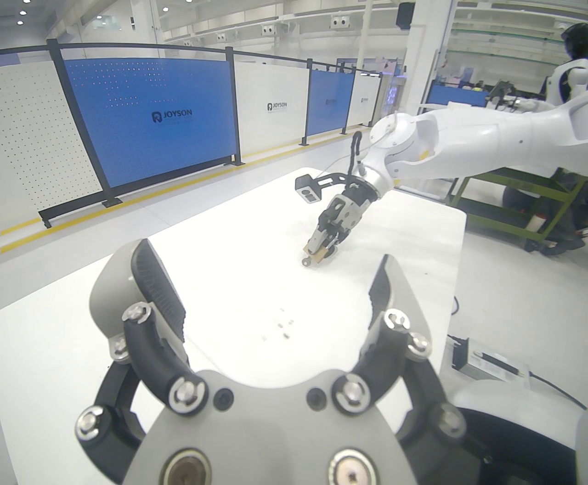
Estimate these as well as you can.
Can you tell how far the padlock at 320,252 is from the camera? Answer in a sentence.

The camera is separated from the padlock at 320,252 by 1.4 ft.

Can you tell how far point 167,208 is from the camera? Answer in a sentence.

Point 167,208 is at a depth of 6.1 ft.

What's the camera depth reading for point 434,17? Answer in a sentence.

The distance between the lens and point 434,17 is 11.1 ft.

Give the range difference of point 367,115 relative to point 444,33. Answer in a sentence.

Relative to point 444,33, point 367,115 is further back by 4.3 ft.

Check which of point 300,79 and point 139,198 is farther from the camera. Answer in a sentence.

When point 300,79 and point 139,198 are compared by camera distance, the farther is point 300,79.

